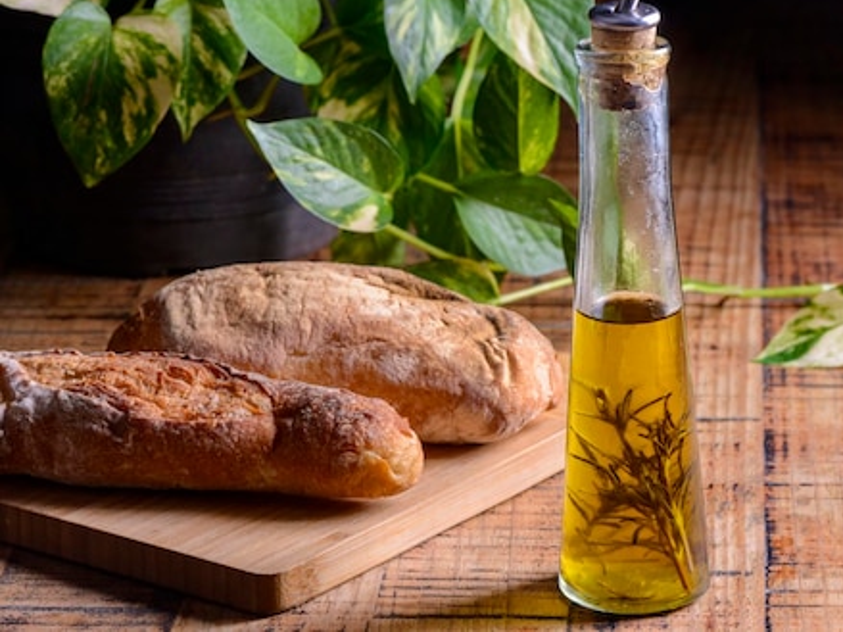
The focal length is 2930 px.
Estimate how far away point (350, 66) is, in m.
1.386
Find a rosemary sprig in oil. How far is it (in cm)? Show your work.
Location: (640, 481)
Opposite edges: (625, 394), (682, 586)
Span in pixels = sqrt((682 - 625)^2 + (586 - 394)^2) = 200 px
Physical span ≈ 7.7 cm
Distance from the camera = focal length * physical span / span in pixels = 2930 * 7.7 / 200 = 112.8 cm
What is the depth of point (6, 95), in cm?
142.7
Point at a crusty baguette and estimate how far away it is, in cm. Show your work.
Location: (363, 342)
Opposite edges: (152, 296), (563, 385)
Span in pixels = sqrt((563 - 152)^2 + (385 - 296)^2) = 421 px
Physical span ≈ 17.5 cm
Distance from the camera = focal length * physical span / span in pixels = 2930 * 17.5 / 421 = 121.8 cm
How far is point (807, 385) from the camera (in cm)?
134.6
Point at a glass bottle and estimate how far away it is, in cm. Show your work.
Location: (628, 344)
Opposite edges: (611, 4), (634, 609)
Span in pixels = sqrt((634 - 611)^2 + (609 - 4)^2) = 605 px
Physical span ≈ 23.1 cm
Distance from the camera = focal length * physical span / span in pixels = 2930 * 23.1 / 605 = 111.9 cm
